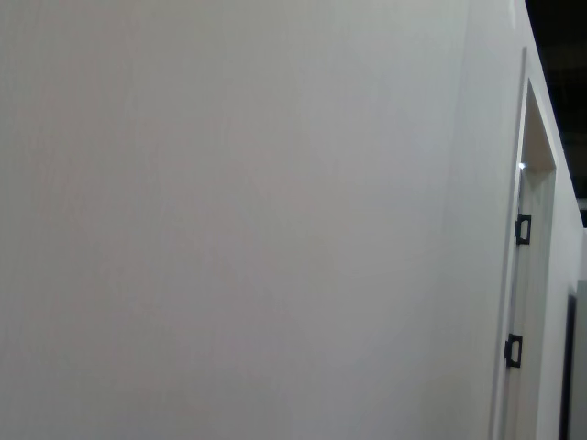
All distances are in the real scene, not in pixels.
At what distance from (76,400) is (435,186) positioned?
2.482 feet

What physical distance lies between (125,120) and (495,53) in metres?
1.122

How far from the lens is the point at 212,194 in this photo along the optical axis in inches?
19.56

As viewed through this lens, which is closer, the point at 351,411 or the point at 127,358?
the point at 127,358

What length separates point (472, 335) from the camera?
129.9cm

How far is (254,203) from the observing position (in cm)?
54.9

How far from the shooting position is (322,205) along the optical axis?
661mm

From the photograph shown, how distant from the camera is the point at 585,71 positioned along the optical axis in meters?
4.921

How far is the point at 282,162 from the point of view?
0.582 meters

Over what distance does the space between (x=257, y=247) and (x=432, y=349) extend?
0.615 meters

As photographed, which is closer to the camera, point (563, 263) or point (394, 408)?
point (394, 408)

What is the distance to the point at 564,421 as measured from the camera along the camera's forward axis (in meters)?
3.239

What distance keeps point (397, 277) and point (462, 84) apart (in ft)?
1.497

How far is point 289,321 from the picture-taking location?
0.618 meters

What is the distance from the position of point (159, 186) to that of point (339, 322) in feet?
1.170

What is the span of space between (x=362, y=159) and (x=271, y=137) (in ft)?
0.713

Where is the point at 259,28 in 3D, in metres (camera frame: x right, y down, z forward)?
(-0.028, -0.186, 0.537)

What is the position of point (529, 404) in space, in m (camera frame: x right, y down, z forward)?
(0.974, 0.733, 2.275)

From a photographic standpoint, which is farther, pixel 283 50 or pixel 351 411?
pixel 351 411

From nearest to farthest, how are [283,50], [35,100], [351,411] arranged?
[35,100]
[283,50]
[351,411]

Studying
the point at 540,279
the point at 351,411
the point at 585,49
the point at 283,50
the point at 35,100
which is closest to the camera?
the point at 35,100

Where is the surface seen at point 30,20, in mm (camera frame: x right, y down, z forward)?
(-159, -126, 349)

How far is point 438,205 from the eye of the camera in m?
1.034
